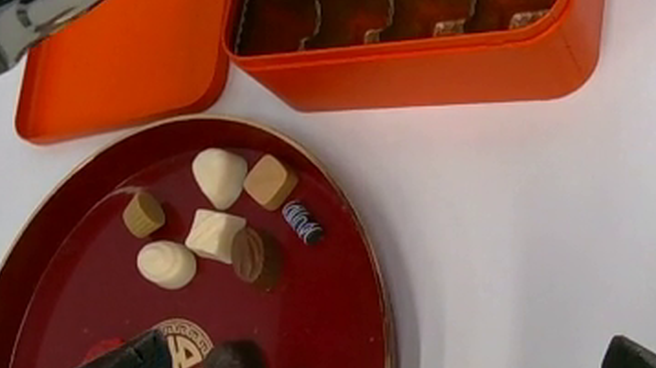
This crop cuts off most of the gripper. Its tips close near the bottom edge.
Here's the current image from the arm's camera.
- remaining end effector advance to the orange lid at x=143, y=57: 0.337 meters
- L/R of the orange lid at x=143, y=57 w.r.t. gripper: left
